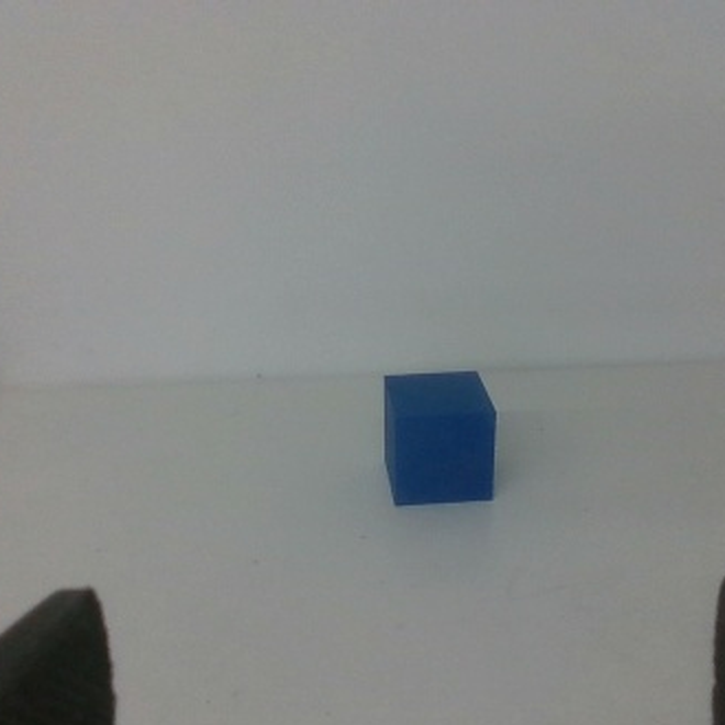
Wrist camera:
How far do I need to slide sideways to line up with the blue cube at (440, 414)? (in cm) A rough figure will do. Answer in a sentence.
The arm's lateral step to align the jaws with the blue cube at (440, 414) is 2 cm to the right.
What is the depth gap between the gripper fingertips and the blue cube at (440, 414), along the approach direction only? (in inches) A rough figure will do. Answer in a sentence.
For the fingertips to be even with the blue cube at (440, 414), the arm must advance 14 in.
